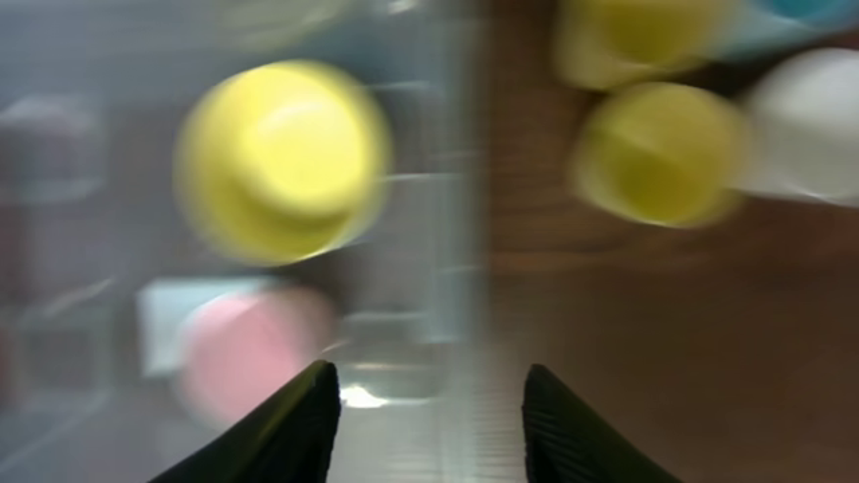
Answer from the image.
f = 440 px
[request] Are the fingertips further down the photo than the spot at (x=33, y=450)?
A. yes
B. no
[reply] B.
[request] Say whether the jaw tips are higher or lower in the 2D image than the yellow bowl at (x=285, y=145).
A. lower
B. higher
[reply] A.
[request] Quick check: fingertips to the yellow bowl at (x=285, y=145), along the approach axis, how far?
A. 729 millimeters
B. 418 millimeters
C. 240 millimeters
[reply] C.
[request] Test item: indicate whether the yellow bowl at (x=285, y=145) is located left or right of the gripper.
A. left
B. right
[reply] A.
